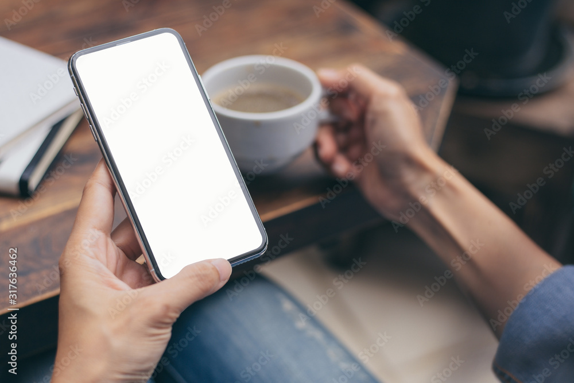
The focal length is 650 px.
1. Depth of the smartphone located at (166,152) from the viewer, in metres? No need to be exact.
In this image, the depth of the smartphone located at (166,152) is roughly 0.40 m.
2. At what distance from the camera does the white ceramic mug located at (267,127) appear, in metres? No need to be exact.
The z-distance from the camera to the white ceramic mug located at (267,127) is 0.42 m.
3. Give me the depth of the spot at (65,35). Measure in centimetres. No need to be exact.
The distance from the camera to the spot at (65,35) is 54 cm.
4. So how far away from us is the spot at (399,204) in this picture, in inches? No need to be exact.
The camera is separated from the spot at (399,204) by 20 in.
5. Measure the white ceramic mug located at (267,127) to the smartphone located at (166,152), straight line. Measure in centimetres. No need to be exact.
The real-world distance between the white ceramic mug located at (267,127) and the smartphone located at (166,152) is approximately 7 cm.
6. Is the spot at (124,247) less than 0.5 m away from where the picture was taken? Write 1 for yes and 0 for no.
1
